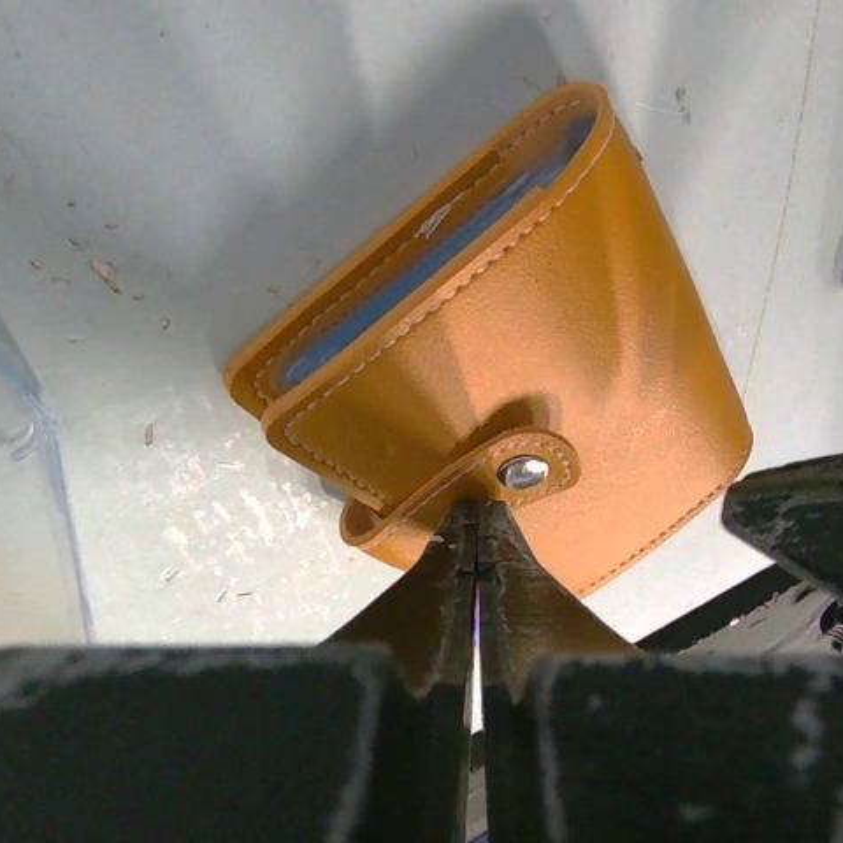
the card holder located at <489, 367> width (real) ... 82 millimeters
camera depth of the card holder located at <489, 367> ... 126 millimeters
